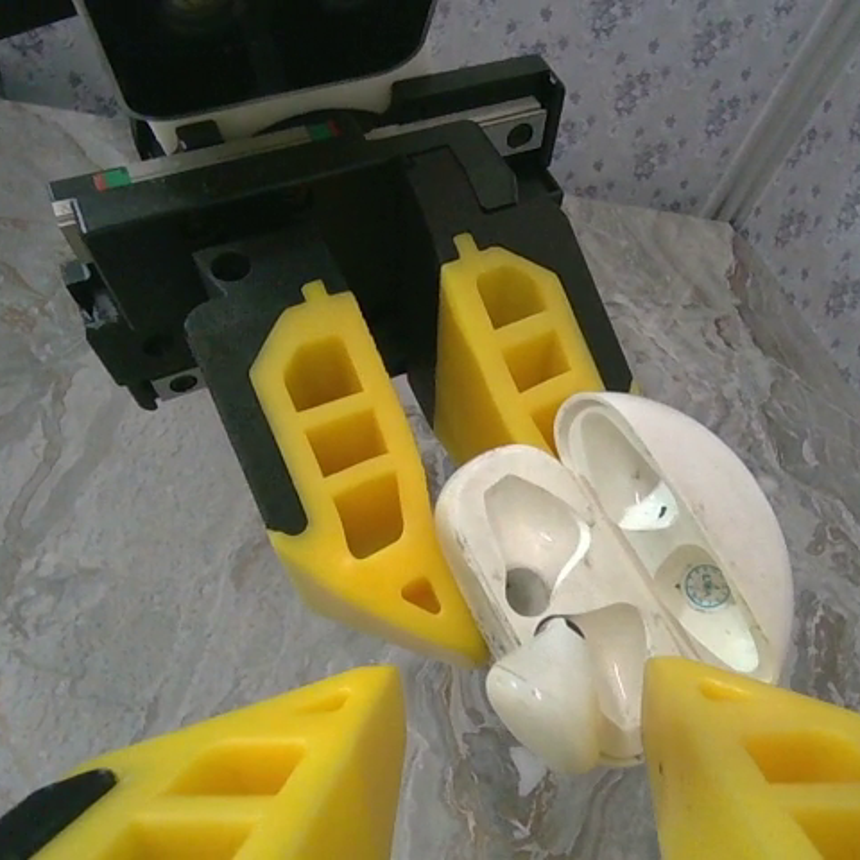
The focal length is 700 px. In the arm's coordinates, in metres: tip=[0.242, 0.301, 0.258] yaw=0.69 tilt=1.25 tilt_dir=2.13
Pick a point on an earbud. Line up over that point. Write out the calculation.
Earbud: at (540, 688)
Where the gripper would land: (524, 695)
Gap right in the image ≈ -0.002 m
Gap up in the image ≈ -0.004 m
Image right, in the arm's axes = (cos(yaw), sin(yaw)) = (cos(0.69), sin(0.69)) = (0.771, 0.637)
Image up, in the arm's axes = (-sin(yaw), cos(yaw)) = (-0.637, 0.771)
Move = gap right × image right + gap up × image up = -0.002 × (0.771, 0.637) + (-0.004) × (-0.637, 0.771) = (0.001, -0.004) m
Target = tip + move = (0.242, 0.301) + (0.001, -0.004) = (0.243, 0.297) m
Length of the move = √(0.001² + (-0.004)²) = 0.004 m
Lined up already (within 0.02 m)? 0.004 < 0.02, so yes
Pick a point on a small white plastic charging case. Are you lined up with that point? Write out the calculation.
Small white plastic charging case: at (608, 556)
Where the gripper would land: (524, 695)
Gap right in the image ≈ 0.009 m
Gap up in the image ≈ 0.017 m
Image right, in the arm's axes = (cos(yaw), sin(yaw)) = (cos(0.69), sin(0.69)) = (0.771, 0.637)
Image up, in the arm's axes = (-sin(yaw), cos(yaw)) = (-0.637, 0.771)
Move = gap right × image right + gap up × image up = 0.009 × (0.771, 0.637) + 0.017 × (-0.637, 0.771) = (-0.004, 0.019) m
Target = tip + move = (0.242, 0.301) + (-0.004, 0.019) = (0.238, 0.320) m
Length of the move = √((-0.004)² + 0.019²) = 0.019 m
Lined up (within 0.02 m)? 0.019 < 0.02, so yes
